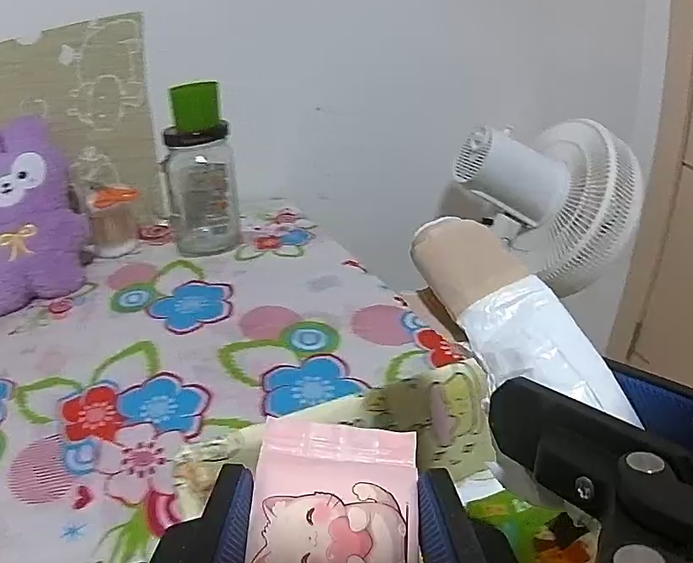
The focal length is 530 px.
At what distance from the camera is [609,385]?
0.11 m

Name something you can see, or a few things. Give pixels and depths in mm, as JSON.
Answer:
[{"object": "flowered table", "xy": [2, 431], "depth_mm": 326}, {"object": "purple plush toy", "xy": [19, 218], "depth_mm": 465}]

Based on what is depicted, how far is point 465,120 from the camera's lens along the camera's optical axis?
828 millimetres

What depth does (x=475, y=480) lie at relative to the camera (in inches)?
10.73

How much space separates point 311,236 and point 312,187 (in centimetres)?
17.7

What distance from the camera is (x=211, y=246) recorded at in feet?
1.84

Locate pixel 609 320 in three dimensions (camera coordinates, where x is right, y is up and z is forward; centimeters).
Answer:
(69.4, -8.7, 126.4)

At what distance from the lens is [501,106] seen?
849 millimetres

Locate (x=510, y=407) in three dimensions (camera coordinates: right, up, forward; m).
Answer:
(0.036, -0.027, 0.110)

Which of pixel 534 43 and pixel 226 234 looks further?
pixel 534 43

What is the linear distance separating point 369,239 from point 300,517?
2.448ft

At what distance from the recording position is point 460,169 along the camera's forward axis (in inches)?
29.27

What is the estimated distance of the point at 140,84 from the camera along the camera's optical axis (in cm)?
58.2

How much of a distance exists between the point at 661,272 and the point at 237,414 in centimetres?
111.3

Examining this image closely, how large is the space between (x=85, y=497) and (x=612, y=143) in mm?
741

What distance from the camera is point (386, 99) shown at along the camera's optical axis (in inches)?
29.49

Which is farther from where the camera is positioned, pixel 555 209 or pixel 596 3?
pixel 596 3

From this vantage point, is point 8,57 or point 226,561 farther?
point 8,57
